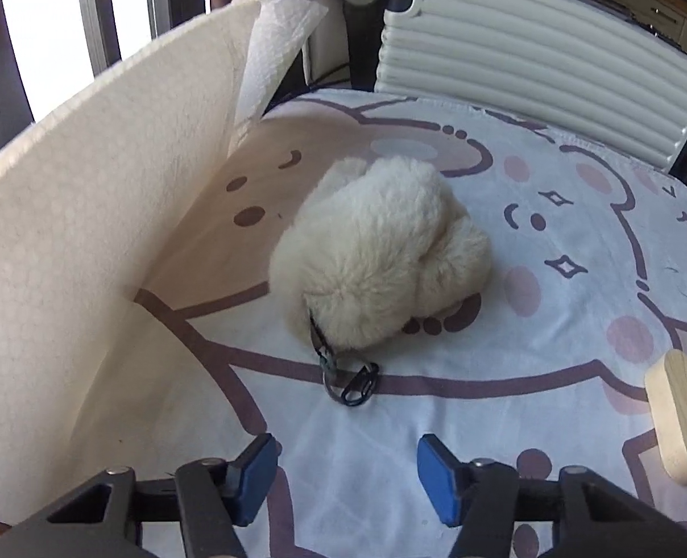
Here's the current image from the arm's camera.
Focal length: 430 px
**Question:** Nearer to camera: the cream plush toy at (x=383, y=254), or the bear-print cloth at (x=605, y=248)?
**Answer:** The closer one is the cream plush toy.

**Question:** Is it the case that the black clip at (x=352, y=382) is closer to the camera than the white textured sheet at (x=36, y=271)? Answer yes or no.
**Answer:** No

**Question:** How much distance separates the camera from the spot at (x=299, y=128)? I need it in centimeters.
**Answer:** 42.7 cm from the camera.

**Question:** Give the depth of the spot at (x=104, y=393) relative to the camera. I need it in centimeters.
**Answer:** It's 22.3 cm away.

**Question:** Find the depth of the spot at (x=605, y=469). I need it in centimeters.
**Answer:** 19.6 cm from the camera.

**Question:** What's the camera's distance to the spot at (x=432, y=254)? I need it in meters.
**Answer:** 0.229 m.

